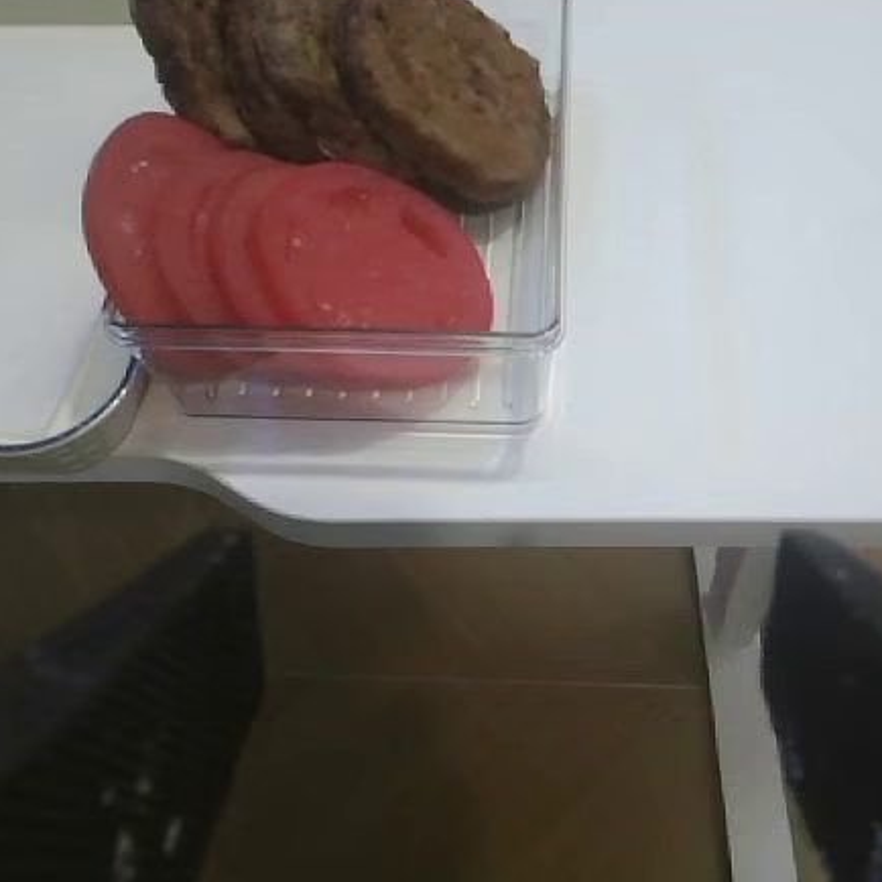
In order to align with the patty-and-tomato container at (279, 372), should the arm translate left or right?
I'd say left.
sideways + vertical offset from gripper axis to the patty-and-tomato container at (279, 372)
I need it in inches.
Go 2.8in to the left and 1.4in down.
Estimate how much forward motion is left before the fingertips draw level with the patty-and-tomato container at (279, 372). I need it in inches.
Close to 6.9in.
